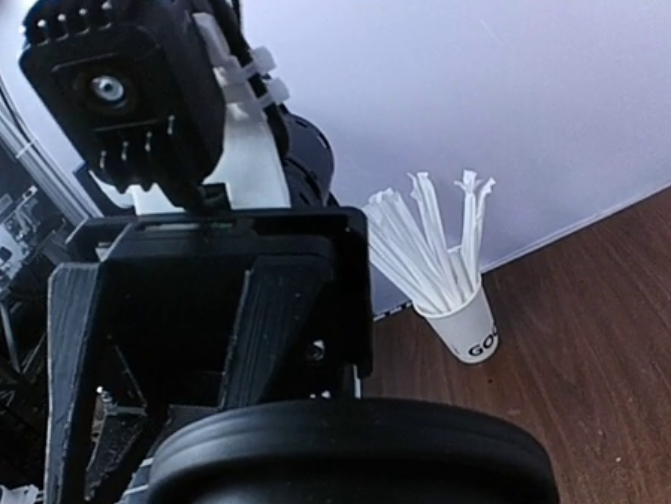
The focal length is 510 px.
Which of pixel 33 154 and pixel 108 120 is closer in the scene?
pixel 108 120

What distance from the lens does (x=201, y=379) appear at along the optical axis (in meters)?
0.17

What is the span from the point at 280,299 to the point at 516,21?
61.7cm

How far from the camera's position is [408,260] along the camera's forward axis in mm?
584

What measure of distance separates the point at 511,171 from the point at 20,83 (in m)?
0.75

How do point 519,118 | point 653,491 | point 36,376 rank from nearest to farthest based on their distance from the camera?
point 653,491 < point 519,118 < point 36,376

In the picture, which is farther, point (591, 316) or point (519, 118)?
point (519, 118)

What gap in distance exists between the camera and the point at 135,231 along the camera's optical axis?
158 mm

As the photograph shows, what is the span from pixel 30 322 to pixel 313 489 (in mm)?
4265

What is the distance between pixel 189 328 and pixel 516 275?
0.63 metres

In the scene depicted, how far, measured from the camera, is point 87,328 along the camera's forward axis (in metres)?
0.13

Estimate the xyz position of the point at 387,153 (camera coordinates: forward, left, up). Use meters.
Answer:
(0.699, -0.073, 0.138)

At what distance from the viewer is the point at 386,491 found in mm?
69

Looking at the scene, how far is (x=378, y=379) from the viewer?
69.6 centimetres

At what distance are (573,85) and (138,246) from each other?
0.67m

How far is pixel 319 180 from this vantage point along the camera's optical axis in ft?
0.73

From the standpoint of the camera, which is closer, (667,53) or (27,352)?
(667,53)

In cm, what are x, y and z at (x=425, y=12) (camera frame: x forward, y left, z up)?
(59.2, -11.2, 30.5)

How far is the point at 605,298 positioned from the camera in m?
0.58

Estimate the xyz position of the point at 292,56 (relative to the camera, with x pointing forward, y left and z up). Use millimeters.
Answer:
(624, 57, 253)

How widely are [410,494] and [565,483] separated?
0.47 metres

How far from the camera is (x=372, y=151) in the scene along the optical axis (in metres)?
0.70

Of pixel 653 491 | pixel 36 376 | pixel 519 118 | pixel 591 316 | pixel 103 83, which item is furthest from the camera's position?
pixel 36 376
